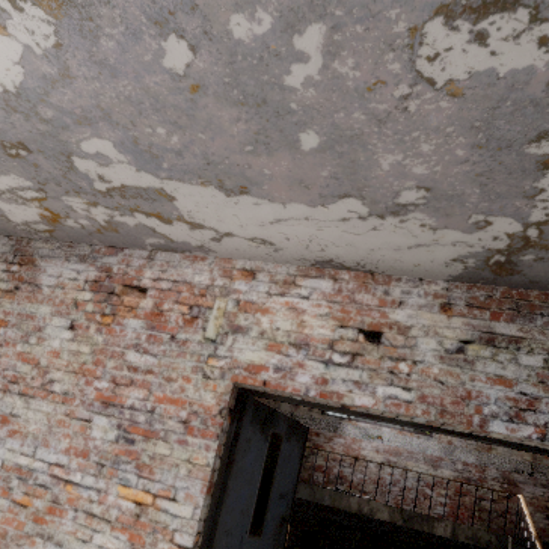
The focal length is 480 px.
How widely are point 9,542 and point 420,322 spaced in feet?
11.5

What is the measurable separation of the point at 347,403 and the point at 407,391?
1.31ft

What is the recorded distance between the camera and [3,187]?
144 inches

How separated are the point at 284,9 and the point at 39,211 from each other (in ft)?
9.09

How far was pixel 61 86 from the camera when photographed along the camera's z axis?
8.41ft

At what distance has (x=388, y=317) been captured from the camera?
11.9ft

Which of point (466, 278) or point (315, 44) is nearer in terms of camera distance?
point (315, 44)

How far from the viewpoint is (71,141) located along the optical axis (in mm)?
2966

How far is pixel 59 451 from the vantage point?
3468mm

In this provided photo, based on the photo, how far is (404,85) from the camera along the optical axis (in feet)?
7.36

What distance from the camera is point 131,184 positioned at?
3.29m

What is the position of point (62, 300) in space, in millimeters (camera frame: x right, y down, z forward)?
(-1890, 232, 4087)

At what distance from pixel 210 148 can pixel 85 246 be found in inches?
81.4

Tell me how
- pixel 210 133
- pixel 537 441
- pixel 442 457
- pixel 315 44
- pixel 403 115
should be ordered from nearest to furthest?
1. pixel 315 44
2. pixel 403 115
3. pixel 210 133
4. pixel 537 441
5. pixel 442 457

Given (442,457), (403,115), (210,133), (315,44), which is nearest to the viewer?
(315,44)

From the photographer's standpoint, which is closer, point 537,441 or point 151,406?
point 537,441

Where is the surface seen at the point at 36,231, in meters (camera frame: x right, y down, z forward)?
(-2.19, -0.39, 4.29)

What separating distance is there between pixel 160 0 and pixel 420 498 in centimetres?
1149

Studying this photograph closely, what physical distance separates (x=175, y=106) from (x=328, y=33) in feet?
2.77

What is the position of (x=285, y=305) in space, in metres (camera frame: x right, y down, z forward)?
(0.07, 0.26, 3.77)

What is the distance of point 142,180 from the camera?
3.21 meters

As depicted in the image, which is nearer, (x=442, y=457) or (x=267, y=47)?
(x=267, y=47)

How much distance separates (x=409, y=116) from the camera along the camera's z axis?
239 centimetres
